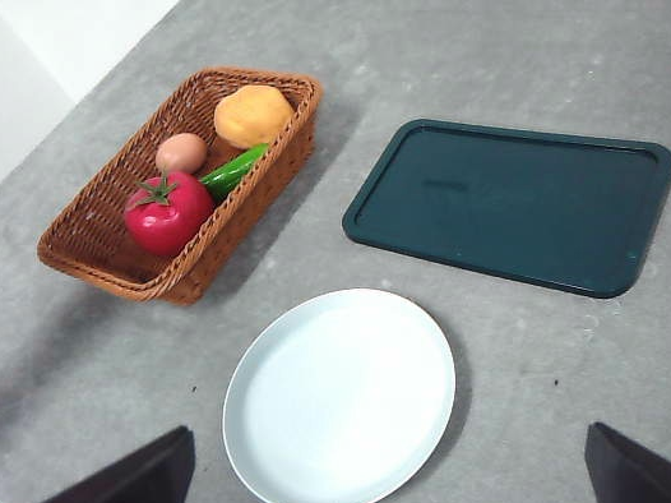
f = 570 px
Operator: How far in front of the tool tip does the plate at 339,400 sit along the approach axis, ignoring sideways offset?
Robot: roughly 286 millimetres
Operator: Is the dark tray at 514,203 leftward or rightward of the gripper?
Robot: right
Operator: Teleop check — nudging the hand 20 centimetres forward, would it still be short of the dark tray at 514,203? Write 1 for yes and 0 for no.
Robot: 1
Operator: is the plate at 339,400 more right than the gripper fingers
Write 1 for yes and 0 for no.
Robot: 0
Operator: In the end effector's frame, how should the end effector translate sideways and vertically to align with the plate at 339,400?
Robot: left 40 millimetres, down 159 millimetres
